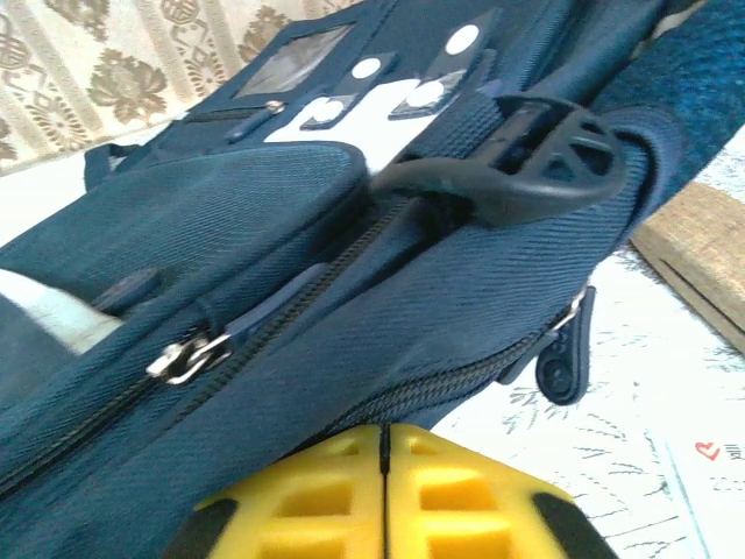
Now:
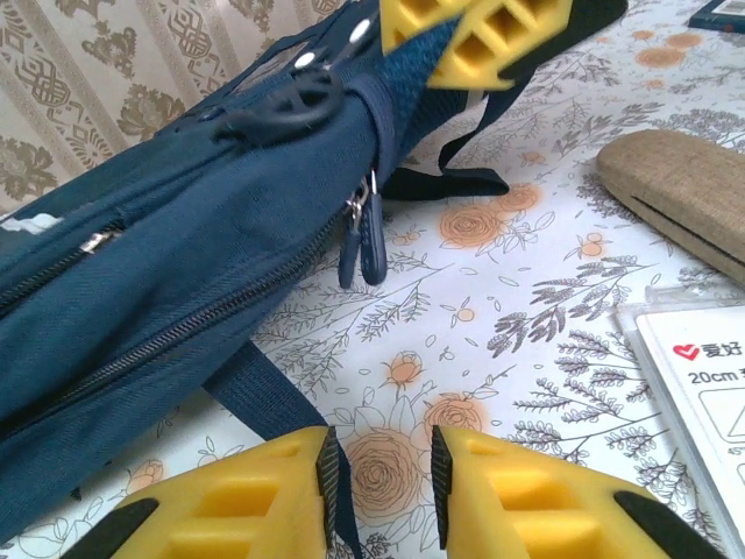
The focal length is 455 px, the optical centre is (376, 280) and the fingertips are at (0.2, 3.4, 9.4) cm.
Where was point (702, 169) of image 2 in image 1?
[741, 245]
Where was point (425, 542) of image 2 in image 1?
out of view
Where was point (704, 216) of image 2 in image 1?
[740, 302]
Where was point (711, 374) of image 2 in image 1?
[732, 481]
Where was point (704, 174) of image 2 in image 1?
[742, 251]
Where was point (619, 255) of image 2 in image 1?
[640, 322]
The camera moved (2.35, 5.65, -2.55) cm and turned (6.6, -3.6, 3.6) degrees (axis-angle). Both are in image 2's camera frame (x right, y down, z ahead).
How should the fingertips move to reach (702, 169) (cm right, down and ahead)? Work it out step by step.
Same point in image 1: (741, 245)
Lens distortion: small
With the camera's turn undone = (741, 245) rotated by (-6.6, 3.6, -3.6) degrees = (787, 272)
Disparity in y = 272 − 169 = 103 px
Pixels from centre = 272 − 280 = -8 px
Depth = (focal length × move down − pixels from centre × move ahead) / disparity = (455 × 5.65 − (-8) × (-2.55)) / 103 = (2570.75 − 20.4) / 103 = 2550.35 / 103 = 24.8 cm
Right of the camera ≈ 18.0 cm
Down from the camera ≈ -6.1 cm
From the fingertips = (right, down, depth) − fingertips = (18.0, -6.1, 24.8) − (0.2, 3.4, 9.4) = (17.8, -9.5, 15.4) cm
Would the fingertips close on that exact spot? no
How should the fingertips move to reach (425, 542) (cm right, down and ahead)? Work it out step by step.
Same point in image 1: out of view, so can't triangulate
Depth ≈ 18.2 cm
Right of the camera = (x − centre x) × depth / focal length = (425 − 376) × 18.2 / 455 = 2.0 cm
Down from the camera = (y − centre y) × depth / focal length = (542 − 280) × 18.2 / 455 = 10.5 cm
From the fingertips = (right, down, depth) − fingertips = (2.0, 10.5, 18.2) − (0.2, 3.4, 9.4) = (1.8, 7.1, 8.8) cm
Would the fingertips close on that exact spot? no
